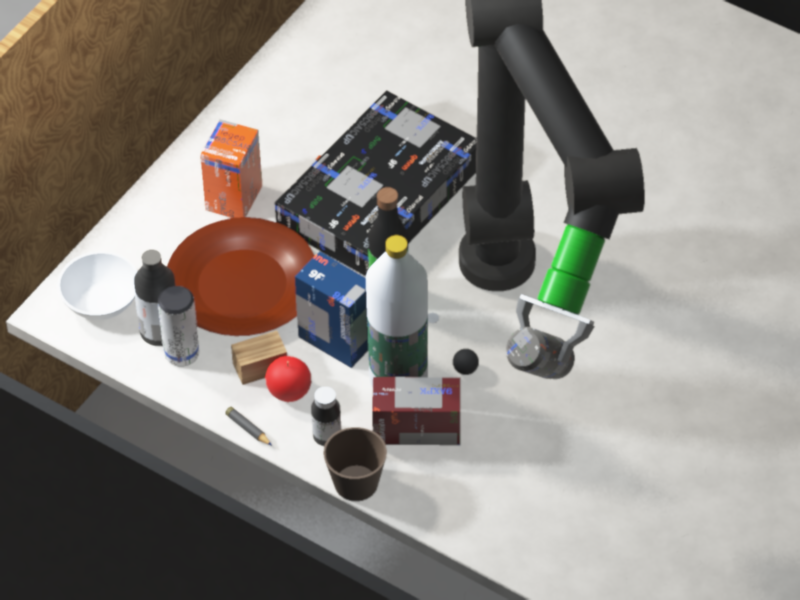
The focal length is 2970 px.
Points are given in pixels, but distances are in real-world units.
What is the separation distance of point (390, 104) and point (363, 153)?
0.111 m

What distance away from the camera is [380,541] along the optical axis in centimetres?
507.9

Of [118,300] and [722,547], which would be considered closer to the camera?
[722,547]

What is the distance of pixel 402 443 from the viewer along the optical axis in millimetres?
4353

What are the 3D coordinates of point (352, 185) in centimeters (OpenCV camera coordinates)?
(-7.3, -17.7, 459.6)

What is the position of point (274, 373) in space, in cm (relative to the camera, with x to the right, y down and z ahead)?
(-18.4, 10.8, 437.0)

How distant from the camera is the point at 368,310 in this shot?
4.288 metres

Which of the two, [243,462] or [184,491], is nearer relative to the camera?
[184,491]

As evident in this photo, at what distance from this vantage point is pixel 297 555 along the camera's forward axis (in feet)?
12.257

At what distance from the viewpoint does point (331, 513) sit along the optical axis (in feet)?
16.787

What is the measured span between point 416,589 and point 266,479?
346mm

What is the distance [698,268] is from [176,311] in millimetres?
815

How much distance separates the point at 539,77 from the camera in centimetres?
408.3

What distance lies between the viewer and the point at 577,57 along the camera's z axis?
4842mm

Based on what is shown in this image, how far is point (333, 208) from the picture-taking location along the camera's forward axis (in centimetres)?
456.7

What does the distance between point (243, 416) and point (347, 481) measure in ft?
0.736

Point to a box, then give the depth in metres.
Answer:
(332, 309), 4.365 metres

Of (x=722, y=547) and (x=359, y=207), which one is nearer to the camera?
(x=722, y=547)
